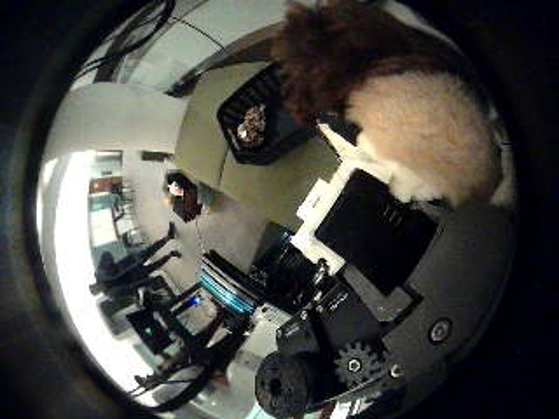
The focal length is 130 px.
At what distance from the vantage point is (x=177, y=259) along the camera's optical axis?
201.4cm

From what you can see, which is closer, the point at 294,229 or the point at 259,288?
the point at 259,288

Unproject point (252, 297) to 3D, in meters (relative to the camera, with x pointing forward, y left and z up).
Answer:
(0.342, 0.074, -0.276)

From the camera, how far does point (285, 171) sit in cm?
51.5

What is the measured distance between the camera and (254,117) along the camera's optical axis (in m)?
0.44

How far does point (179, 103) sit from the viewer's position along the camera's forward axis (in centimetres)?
78.7

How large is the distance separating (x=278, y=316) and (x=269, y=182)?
484mm

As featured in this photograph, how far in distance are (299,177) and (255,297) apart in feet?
1.44

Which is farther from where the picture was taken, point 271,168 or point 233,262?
point 233,262

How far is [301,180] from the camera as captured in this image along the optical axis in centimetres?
49.8

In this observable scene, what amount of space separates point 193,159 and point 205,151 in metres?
0.14

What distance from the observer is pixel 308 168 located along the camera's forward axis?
480 mm

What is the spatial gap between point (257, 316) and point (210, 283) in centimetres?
20.6

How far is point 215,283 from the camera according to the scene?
15.19 inches

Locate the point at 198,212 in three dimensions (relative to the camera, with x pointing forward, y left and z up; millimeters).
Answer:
(1223, 810, -60)

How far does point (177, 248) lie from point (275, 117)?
255.8 centimetres

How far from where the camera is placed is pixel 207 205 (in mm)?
1432

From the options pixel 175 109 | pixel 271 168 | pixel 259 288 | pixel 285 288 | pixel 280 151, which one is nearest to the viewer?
pixel 259 288

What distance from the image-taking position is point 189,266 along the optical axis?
1.84 m

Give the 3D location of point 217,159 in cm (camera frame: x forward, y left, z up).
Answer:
(64.9, 32.2, 25.3)

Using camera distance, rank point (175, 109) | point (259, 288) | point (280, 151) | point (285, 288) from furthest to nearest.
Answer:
point (175, 109)
point (285, 288)
point (280, 151)
point (259, 288)

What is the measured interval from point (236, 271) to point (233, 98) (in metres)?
0.64

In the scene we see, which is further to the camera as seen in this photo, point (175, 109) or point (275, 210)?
point (175, 109)
